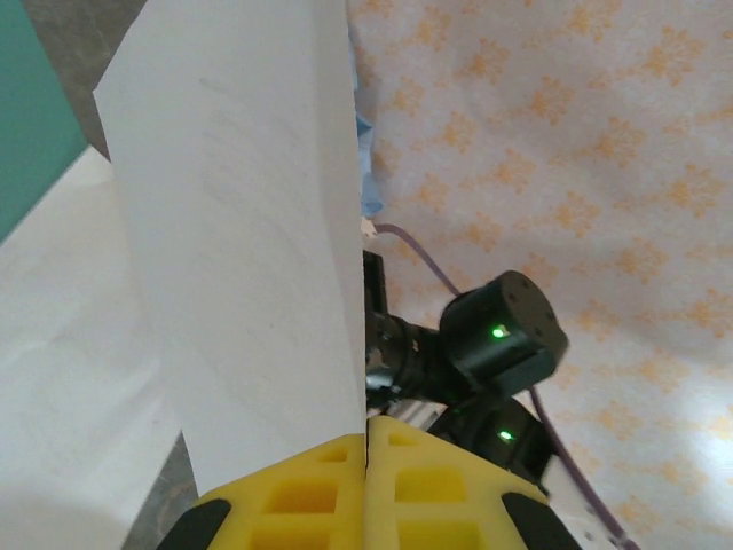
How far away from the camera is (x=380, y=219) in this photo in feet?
2.42

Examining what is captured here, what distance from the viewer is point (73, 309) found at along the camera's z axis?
374 millimetres

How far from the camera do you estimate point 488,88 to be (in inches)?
22.77

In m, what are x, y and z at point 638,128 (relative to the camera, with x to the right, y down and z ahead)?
(0.308, -0.163, 0.495)

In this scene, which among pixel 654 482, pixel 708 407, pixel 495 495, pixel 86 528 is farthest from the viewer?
pixel 654 482

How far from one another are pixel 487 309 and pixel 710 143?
1.209 ft

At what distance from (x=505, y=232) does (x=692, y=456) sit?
361mm

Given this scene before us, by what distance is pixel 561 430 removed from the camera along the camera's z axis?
0.65 meters

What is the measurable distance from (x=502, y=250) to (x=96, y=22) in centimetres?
53.0

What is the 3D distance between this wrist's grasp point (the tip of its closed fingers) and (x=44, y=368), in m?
0.36

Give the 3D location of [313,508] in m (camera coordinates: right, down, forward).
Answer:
(-0.008, 0.037, 0.072)

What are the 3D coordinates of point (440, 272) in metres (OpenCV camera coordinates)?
(0.122, -0.006, 0.691)

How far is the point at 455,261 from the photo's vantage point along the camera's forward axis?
0.68m

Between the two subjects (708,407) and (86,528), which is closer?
(86,528)

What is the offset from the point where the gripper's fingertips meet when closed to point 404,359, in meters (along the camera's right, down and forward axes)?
(0.029, 0.022, 0.213)

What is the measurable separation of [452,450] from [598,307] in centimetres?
57.3

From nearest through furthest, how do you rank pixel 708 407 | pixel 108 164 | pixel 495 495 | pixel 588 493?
pixel 495 495 → pixel 588 493 → pixel 108 164 → pixel 708 407

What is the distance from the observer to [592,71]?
0.51m

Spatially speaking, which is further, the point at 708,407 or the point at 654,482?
the point at 654,482

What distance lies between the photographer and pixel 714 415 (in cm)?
52.9

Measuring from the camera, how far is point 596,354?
0.59 metres

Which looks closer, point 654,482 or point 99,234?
point 99,234

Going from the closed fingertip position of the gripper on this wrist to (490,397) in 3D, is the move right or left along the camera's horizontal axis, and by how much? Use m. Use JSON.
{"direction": "right", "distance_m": 0.089}

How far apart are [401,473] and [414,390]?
0.26 meters

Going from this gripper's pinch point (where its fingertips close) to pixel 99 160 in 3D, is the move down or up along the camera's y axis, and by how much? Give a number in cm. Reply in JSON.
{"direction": "up", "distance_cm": 13.8}

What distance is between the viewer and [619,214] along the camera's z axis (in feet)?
1.74

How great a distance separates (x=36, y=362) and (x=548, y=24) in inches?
24.25
